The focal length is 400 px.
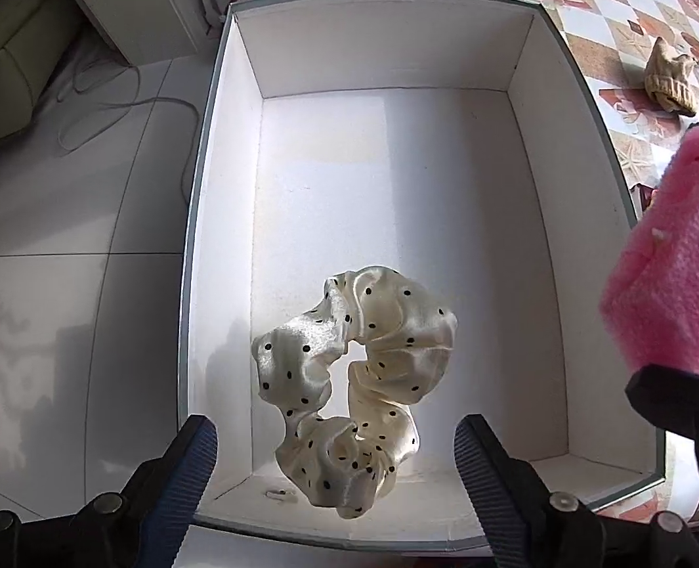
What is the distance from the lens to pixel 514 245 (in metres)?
0.255

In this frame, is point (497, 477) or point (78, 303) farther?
point (78, 303)

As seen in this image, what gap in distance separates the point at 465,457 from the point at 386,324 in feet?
0.163

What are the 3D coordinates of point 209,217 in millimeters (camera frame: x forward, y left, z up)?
(181, 66, 32)

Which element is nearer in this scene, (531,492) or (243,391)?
(531,492)

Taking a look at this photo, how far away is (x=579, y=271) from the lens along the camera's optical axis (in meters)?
0.212

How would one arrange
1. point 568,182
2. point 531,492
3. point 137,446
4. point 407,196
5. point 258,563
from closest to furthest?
point 531,492, point 568,182, point 407,196, point 258,563, point 137,446

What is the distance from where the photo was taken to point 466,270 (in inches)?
9.91

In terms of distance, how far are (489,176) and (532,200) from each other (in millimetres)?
36

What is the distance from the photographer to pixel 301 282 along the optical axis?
0.254m

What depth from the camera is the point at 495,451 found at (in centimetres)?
8.8

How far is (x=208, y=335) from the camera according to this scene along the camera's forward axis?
0.175 meters

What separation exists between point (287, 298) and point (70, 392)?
2.981 ft

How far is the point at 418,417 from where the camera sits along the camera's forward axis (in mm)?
227

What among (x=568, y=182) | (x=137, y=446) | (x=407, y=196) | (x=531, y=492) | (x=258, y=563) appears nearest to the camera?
(x=531, y=492)

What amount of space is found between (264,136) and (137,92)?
1.087 m

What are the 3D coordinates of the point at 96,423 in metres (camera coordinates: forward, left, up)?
(0.792, 0.610, -0.327)

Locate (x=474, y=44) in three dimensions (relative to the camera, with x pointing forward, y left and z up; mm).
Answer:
(246, -91, 175)

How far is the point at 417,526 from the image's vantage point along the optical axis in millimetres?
141

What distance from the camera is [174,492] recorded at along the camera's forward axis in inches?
3.04

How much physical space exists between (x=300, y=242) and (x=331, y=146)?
0.079 m

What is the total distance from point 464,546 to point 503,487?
69mm
